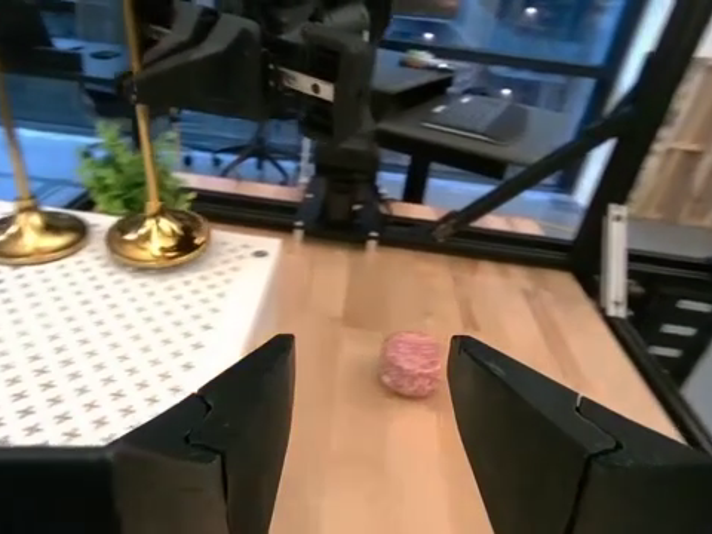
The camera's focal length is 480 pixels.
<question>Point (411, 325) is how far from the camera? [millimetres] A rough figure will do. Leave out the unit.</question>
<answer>565</answer>
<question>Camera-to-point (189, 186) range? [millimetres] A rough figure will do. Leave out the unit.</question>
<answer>812</answer>
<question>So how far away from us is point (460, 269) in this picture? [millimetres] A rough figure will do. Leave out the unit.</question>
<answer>706</answer>
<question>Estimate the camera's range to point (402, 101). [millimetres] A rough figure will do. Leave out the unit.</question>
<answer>1219</answer>
